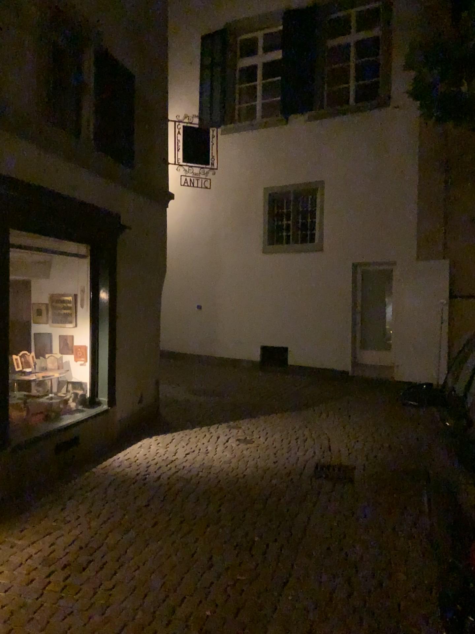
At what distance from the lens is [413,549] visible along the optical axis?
3.40 meters

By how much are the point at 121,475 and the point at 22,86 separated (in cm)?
321

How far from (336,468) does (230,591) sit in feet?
7.50

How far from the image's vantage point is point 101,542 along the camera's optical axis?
133 inches

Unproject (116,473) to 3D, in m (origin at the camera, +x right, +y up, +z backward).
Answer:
(-1.04, -1.40, -4.54)

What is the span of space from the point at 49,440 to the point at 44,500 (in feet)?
2.23

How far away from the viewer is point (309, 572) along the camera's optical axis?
3137mm

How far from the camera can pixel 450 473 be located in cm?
216

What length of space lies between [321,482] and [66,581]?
2.39m

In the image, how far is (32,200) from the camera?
4234mm

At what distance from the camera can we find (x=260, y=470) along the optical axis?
15.7 ft

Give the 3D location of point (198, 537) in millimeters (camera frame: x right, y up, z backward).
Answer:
(-257, -1515, -3516)

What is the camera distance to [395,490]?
4418mm

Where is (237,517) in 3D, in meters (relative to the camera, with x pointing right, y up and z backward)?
(0.01, -1.52, -3.87)

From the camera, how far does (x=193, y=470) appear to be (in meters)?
4.67

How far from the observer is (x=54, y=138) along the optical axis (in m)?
4.47
